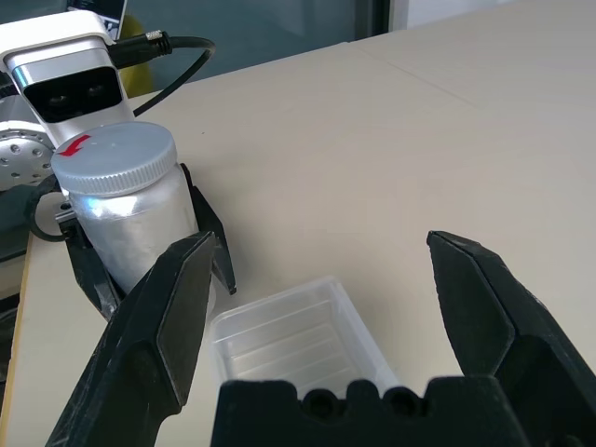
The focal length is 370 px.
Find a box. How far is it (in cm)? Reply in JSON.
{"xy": [298, 340], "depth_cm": 28.3}
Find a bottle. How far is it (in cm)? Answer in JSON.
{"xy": [131, 214], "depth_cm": 15.5}
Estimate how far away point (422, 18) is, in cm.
135.5
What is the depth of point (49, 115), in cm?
17.3
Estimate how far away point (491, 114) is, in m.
0.506
